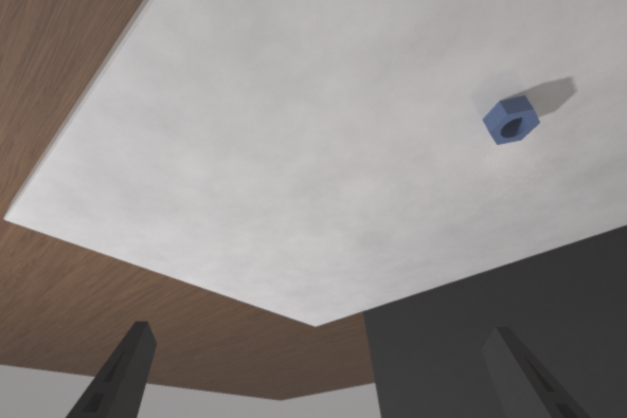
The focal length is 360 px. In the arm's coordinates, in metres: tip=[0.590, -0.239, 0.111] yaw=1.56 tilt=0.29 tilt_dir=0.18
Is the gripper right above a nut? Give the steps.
Nut: pixel (507, 113)
Where the gripper would land: (287, 19)
Offset right in the picture ≈ 0.167 m
Offset up in the picture ≈ -0.067 m
Picture right, in the arm's axes = (cos(yaw), sin(yaw)) = (cos(1.56), sin(1.56)) = (0.011, 1.000)
Picture up, in the arm's axes = (-sin(yaw), cos(yaw)) = (-1.000, 0.011)
Move = offset right * picture right + offset up * picture up = 0.167 * (0.011, 1.000) + (-0.067) * (-1.000, 0.011) = (0.069, 0.166) m
Target = tip + move = (0.590, -0.239) + (0.069, 0.166) = (0.659, -0.073) m
Length of the move = sqrt(0.069^2 + 0.166^2) = 0.180 m
Lined up (within 0.02 m)? 0.180 >= 0.02, so no
